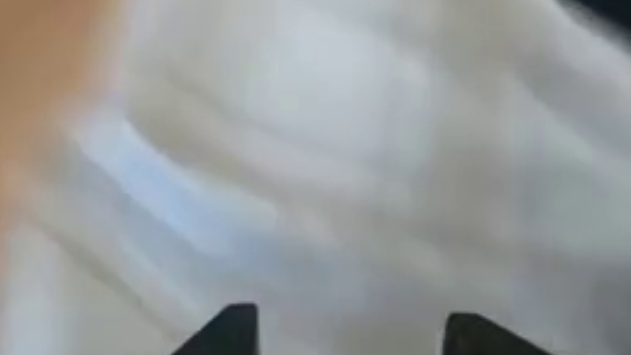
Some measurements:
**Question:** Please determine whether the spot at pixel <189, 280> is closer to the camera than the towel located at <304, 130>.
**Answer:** Yes

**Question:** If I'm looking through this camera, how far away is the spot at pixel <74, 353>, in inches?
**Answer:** 5.8

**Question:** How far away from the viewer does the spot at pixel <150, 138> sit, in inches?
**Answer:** 6.8

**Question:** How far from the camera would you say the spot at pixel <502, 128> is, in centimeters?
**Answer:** 20.1

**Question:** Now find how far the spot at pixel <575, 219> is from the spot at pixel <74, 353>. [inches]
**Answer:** 4.8

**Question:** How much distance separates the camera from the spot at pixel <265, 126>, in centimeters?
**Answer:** 18.1

